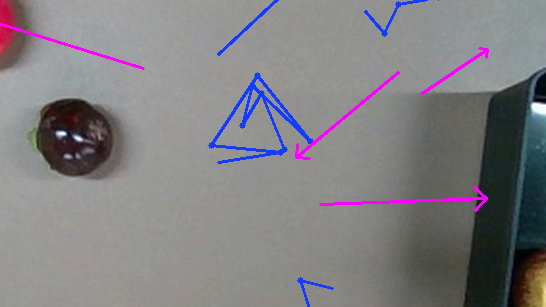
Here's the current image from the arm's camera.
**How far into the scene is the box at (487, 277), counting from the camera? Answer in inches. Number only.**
22.2

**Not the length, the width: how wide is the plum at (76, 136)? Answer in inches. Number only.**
2.3

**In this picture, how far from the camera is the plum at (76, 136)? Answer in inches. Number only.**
22.4

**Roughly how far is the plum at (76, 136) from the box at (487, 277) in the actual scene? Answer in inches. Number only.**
12.9

